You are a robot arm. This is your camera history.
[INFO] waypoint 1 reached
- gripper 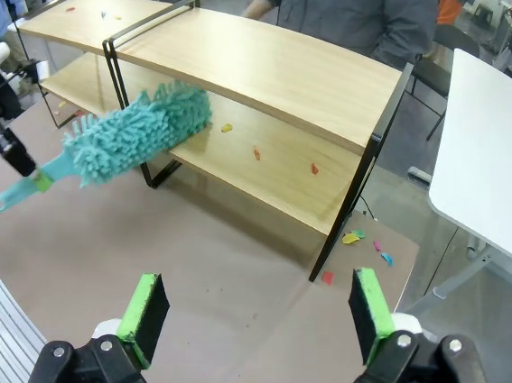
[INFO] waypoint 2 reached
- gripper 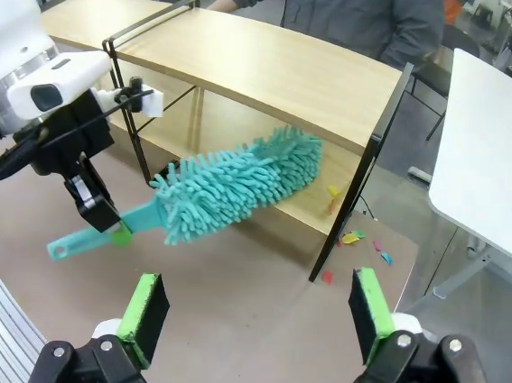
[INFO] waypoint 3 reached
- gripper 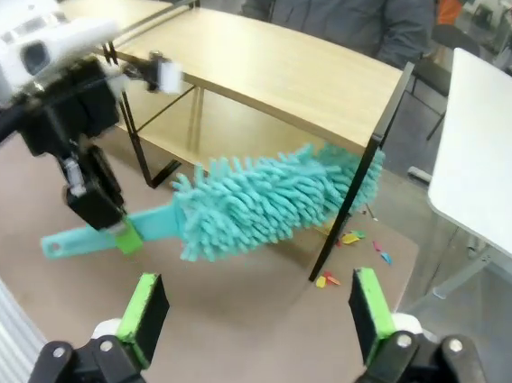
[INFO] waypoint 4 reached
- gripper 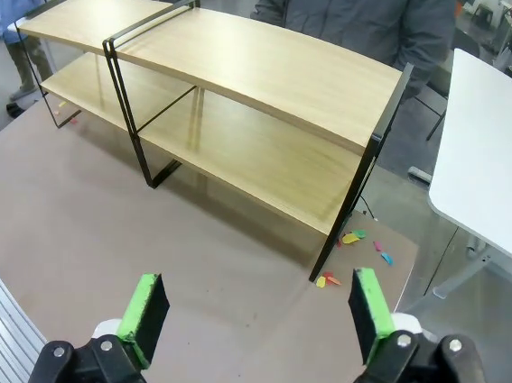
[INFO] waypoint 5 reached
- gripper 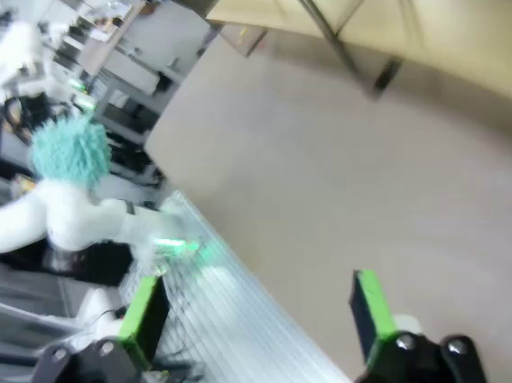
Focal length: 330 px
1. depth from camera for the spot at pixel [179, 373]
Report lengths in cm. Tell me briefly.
Roughly 65.8 centimetres from the viewpoint.
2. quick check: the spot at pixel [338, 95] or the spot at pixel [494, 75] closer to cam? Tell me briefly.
It looks like the spot at pixel [494, 75] is nearer.
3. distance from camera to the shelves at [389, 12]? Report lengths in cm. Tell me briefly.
It's about 37.5 centimetres away.
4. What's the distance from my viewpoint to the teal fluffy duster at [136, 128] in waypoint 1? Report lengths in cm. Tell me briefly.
Somewhere near 47.0 centimetres.
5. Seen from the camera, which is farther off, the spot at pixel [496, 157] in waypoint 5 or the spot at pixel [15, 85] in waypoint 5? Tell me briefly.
It's the spot at pixel [15, 85] in waypoint 5.
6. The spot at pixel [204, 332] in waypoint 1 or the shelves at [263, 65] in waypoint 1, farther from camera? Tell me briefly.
The spot at pixel [204, 332] in waypoint 1 is more distant.
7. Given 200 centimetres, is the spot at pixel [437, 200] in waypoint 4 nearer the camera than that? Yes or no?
Yes.
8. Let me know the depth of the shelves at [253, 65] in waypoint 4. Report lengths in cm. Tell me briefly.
Approximately 41.2 centimetres.
